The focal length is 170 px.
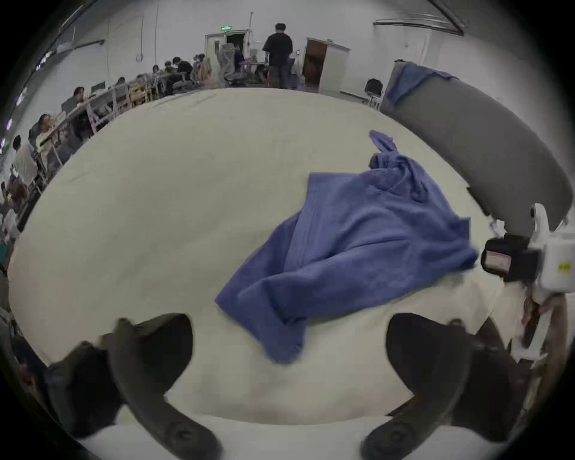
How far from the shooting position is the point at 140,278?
13.9cm

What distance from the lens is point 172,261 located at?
158mm

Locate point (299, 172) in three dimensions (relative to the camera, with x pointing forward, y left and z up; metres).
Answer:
(0.280, -0.020, 0.098)

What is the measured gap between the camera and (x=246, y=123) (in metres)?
0.403

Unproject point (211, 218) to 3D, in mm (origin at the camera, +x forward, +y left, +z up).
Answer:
(200, 96, 16)

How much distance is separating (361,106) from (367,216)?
3.935 ft

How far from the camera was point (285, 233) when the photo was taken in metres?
0.197

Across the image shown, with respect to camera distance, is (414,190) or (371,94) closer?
(414,190)

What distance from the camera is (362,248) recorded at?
0.186 metres

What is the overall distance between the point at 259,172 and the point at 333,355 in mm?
268

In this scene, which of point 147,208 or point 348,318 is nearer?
point 348,318

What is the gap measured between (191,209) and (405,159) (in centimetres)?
39.0

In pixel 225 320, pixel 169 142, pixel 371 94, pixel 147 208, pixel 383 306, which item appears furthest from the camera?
pixel 371 94

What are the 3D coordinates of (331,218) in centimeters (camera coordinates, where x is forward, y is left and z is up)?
(21.3, -5.6, 1.6)

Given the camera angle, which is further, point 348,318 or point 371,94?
point 371,94

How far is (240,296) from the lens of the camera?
0.146 metres

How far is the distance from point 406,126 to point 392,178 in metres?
1.052

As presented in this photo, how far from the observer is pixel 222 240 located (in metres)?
0.184

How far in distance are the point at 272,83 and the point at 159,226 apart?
3.839 metres

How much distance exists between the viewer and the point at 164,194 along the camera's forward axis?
8.45 inches

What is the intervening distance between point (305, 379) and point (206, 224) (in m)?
0.198

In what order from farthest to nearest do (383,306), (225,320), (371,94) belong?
(371,94)
(383,306)
(225,320)

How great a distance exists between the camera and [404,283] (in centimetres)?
17.0
